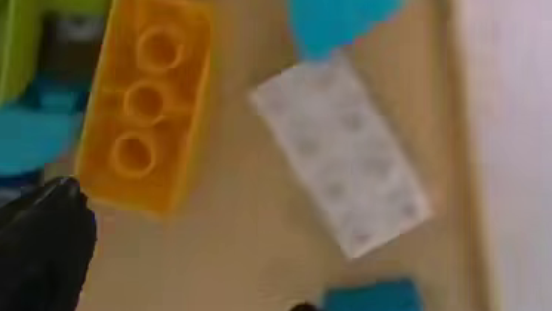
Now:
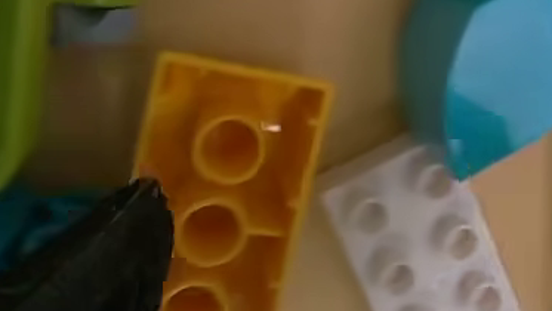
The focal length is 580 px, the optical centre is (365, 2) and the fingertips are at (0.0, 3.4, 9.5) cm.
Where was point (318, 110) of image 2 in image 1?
[212, 19]
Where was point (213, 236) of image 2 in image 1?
[147, 107]
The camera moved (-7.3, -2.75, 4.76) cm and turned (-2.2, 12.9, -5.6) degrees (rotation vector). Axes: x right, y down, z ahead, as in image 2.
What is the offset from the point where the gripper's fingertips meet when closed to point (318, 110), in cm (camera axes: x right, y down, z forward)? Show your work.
In image 1: (212, 19)
Lens distortion: small
Without the rotation = (212, 19) rotated by (2.2, -12.9, 5.6) degrees = (61, -26)
Disparity in x = 61 - 318 = -257 px
Pixels from centre = 61 - 365 = -304 px
Depth = (focal length · move right - pixels from centre · move ahead) / disparity = (580 · (-7.3) - (-304) · 4.76) / (-257) = (-4234 - (-1447.04)) / (-257) = -2786.96 / (-257) = 10.8 cm
Right of the camera = (x - centre x) · depth / focal length = (318 - 365) · 10.8 / 580 = -0.9 cm
Down from the camera = (y - centre y) · depth / focal length = (110 - 2) · 10.8 / 580 = 2.0 cm
Offset = (right, down, depth) - fingertips = (-0.9, 2.0, 10.8) - (0.0, 3.4, 9.5) = (-0.9, -1.4, 1.3) cm
Between the fingers? no
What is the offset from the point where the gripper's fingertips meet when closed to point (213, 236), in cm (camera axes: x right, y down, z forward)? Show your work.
In image 1: (147, 107)
Lens distortion: small
Without the rotation = (147, 107) rotated by (2.2, -12.9, 5.6) degrees = (-27, 64)
Disparity in x = -27 - 213 = -240 px
Pixels from centre = -27 - 365 = -392 px
Depth = (focal length · move right - pixels from centre · move ahead) / disparity = (580 · (-7.3) - (-392) · 4.76) / (-240) = (-4234 - (-1865.92)) / (-240) = -2368.08 / (-240) = 9.9 cm
Right of the camera = (x - centre x) · depth / focal length = (213 - 365) · 9.9 / 580 = -2.6 cm
Down from the camera = (y - centre y) · depth / focal length = (236 - 2) · 9.9 / 580 = 4.0 cm
Offset = (right, down, depth) - fingertips = (-2.6, 4.0, 9.9) - (0.0, 3.4, 9.5) = (-2.6, 0.6, 0.4) cm
Between the fingers? maybe
